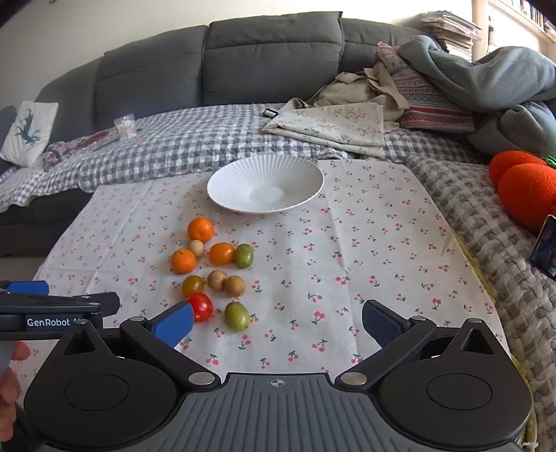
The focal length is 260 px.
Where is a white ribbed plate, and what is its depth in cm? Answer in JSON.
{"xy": [265, 182], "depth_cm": 52.5}
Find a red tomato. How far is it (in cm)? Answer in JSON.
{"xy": [201, 305], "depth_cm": 29.0}
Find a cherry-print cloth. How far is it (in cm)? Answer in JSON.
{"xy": [373, 236], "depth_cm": 39.7}
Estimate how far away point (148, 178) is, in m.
0.589
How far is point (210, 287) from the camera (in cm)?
33.0
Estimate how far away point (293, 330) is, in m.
0.285
